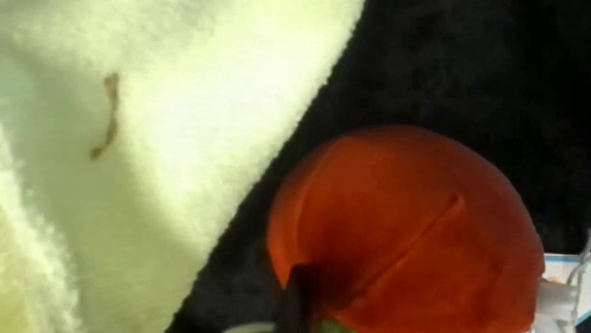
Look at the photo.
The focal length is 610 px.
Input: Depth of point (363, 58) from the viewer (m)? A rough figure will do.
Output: 0.20 metres
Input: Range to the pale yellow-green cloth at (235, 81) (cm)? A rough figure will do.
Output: 14 centimetres
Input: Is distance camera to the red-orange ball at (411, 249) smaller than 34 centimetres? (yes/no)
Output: Yes
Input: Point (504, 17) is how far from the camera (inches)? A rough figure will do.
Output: 7 inches
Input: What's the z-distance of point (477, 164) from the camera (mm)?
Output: 167 millimetres
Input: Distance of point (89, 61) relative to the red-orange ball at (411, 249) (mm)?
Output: 84 millimetres
